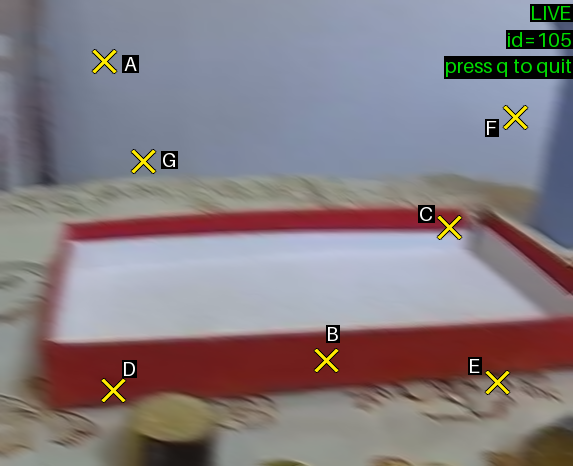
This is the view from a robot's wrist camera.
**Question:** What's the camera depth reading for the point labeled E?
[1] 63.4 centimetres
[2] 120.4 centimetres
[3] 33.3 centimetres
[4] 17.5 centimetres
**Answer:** 3

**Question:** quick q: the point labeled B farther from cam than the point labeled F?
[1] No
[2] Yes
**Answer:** 1

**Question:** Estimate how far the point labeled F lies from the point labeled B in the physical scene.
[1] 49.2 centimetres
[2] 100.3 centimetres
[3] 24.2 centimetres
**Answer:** 2

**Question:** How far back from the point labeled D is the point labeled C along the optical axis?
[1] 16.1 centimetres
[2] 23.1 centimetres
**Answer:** 2

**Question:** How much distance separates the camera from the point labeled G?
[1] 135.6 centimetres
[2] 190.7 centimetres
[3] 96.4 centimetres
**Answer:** 1

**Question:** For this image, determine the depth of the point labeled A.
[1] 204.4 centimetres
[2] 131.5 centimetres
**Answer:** 2

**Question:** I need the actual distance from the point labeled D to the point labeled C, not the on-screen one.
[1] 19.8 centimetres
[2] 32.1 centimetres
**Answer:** 2

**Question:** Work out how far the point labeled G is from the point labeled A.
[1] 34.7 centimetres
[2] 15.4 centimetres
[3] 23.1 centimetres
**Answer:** 3

